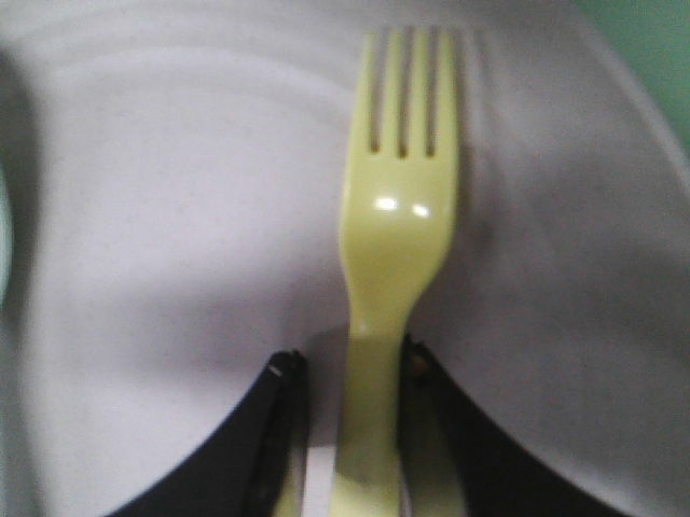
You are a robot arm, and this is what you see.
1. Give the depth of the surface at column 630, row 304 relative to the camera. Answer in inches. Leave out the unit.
4.6
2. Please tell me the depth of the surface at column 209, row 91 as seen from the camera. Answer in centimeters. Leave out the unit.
11.7
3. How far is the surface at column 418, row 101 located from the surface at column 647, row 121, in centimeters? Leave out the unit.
4.7
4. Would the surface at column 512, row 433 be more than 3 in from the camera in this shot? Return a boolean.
True
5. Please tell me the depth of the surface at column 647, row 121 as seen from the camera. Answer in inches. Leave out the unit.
4.3
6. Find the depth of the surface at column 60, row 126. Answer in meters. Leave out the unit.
0.121
